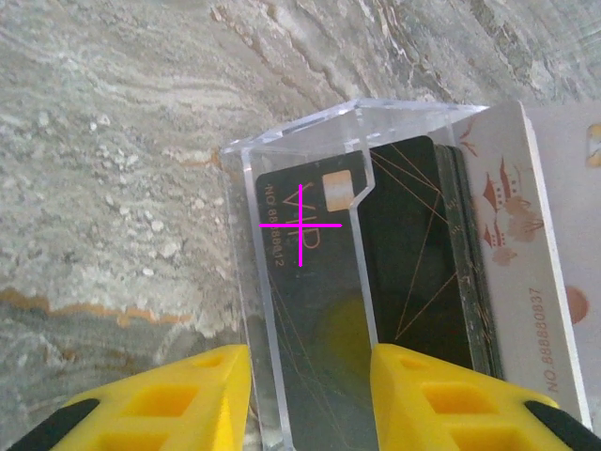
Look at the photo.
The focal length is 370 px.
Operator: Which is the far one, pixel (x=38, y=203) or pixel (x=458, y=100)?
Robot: Pixel (x=458, y=100)
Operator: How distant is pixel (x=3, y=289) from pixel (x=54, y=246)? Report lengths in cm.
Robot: 1.4 cm
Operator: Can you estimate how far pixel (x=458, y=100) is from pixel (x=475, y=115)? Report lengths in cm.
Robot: 13.7 cm
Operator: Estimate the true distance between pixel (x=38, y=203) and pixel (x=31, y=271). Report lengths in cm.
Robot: 1.6 cm
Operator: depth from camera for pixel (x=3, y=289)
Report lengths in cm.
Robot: 8.3 cm
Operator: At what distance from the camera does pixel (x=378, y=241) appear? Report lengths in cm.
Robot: 10.2 cm
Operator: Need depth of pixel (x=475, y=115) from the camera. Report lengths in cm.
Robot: 10.2 cm
